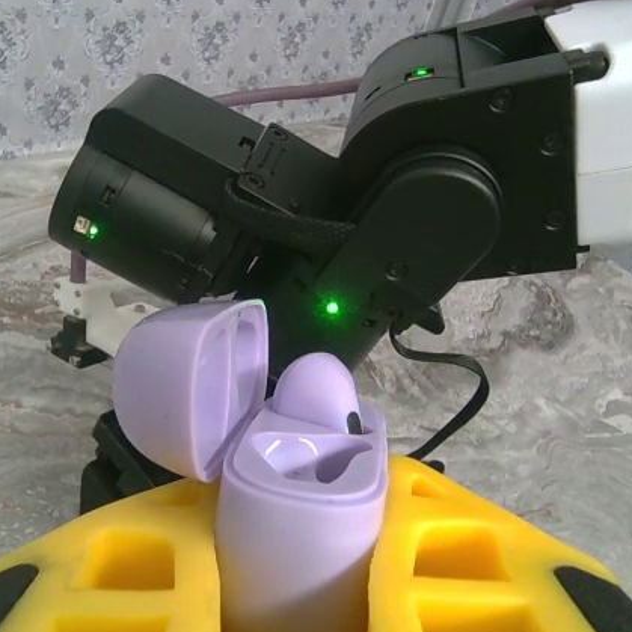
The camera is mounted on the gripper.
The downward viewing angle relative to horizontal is 41°.
